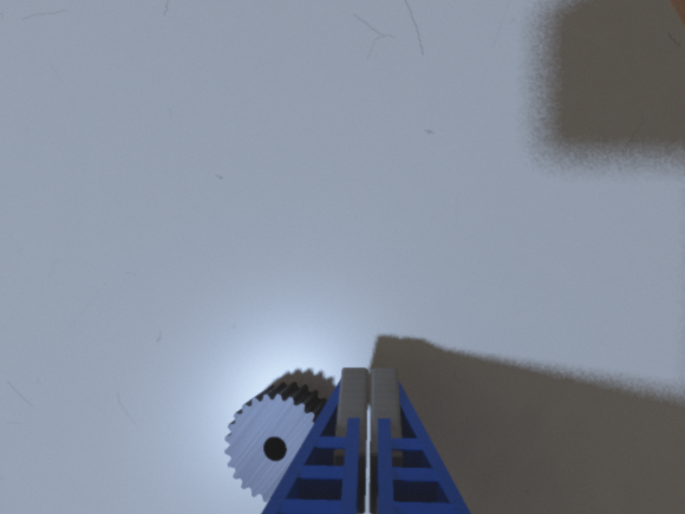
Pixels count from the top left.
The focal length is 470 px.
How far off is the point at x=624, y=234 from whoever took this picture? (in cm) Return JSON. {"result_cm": 12.5}
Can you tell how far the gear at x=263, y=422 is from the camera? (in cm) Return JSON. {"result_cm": 13.1}
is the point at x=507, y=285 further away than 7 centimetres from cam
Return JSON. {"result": true}
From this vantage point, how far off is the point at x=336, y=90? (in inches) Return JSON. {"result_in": 5.6}
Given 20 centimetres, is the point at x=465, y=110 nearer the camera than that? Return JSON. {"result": true}
